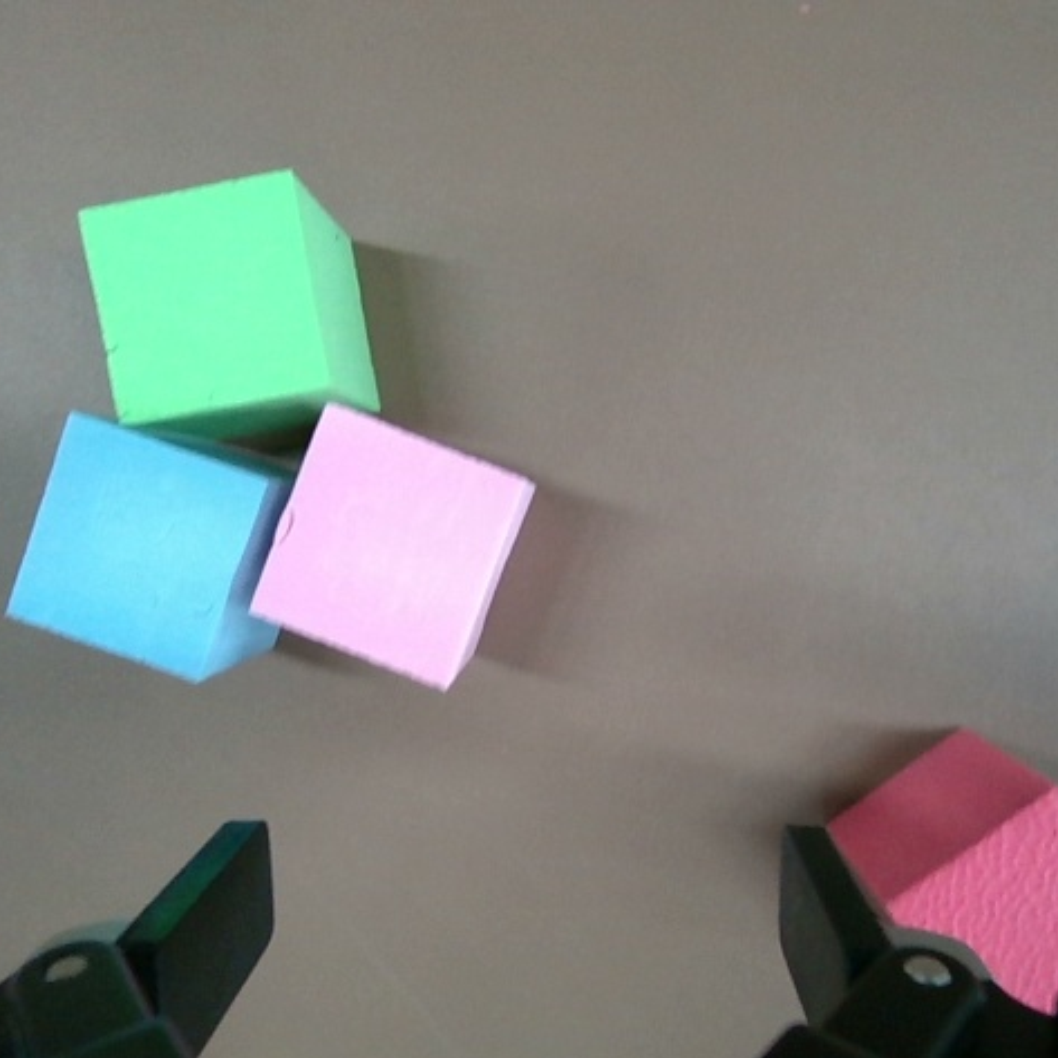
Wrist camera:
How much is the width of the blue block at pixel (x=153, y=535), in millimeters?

61 millimeters

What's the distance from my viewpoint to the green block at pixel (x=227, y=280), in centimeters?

23.4 centimeters

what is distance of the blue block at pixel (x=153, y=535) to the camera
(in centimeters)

24.1 centimeters

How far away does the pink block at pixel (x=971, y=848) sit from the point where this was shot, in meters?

0.240 meters

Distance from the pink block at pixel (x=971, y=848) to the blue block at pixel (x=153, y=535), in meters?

0.245 meters

